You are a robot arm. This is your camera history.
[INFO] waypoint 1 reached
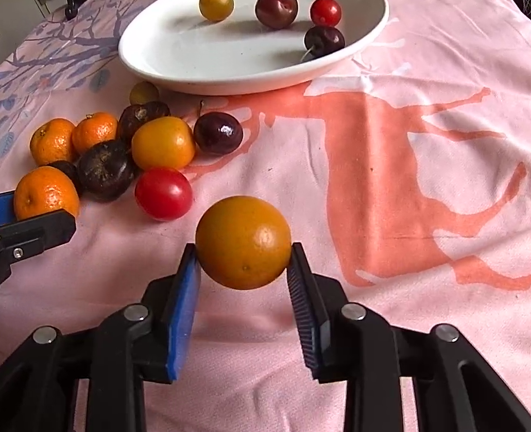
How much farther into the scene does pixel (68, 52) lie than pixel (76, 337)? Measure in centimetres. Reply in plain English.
Around 26.6 centimeters, I think.
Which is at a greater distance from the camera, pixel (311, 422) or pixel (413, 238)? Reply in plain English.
The more distant is pixel (413, 238).
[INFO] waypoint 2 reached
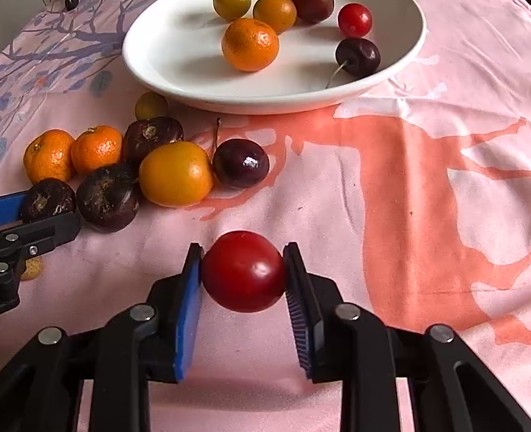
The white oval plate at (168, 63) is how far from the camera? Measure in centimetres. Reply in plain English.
I'd say 23.0 centimeters.
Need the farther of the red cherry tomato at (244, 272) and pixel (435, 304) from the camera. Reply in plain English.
Probably pixel (435, 304).
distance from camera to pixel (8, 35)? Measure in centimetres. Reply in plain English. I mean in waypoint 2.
It's roughly 86.3 centimeters from the lens.
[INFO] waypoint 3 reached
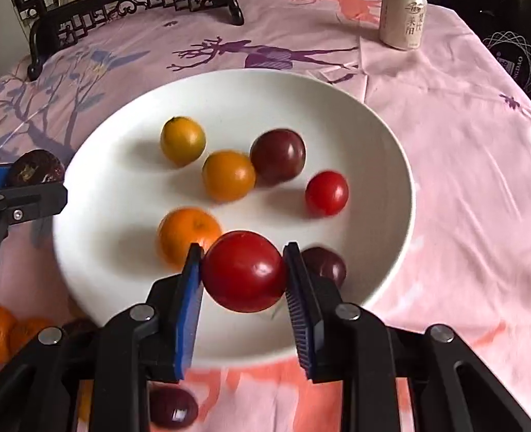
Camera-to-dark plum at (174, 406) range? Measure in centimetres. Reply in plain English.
About 13.4 centimeters from the camera.
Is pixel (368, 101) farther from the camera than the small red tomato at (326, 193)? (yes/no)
Yes.
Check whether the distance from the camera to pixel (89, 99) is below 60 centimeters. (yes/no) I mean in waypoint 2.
Yes.
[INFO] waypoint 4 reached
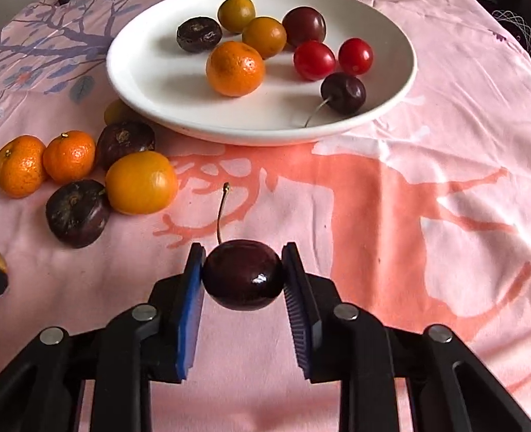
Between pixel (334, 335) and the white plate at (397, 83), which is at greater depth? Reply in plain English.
The white plate at (397, 83) is further.
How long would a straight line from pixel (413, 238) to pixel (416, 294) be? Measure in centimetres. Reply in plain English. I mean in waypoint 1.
~3.1 centimeters
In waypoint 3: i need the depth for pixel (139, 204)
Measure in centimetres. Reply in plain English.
Maybe 22.8 centimeters.
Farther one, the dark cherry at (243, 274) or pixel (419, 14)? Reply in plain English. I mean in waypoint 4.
Pixel (419, 14) is further.
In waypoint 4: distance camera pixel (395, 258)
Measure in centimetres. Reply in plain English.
Maybe 15.9 centimeters.
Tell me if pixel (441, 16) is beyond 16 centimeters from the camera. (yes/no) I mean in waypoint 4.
Yes.
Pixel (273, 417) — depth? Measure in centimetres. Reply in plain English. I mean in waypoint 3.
I'd estimate 15.0 centimeters.
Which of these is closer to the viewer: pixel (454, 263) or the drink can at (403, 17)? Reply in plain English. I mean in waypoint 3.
Pixel (454, 263) is the nearer one.
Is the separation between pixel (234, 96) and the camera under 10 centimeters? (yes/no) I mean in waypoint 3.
No.
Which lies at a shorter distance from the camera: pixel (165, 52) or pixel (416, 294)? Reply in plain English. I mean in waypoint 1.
Pixel (416, 294).
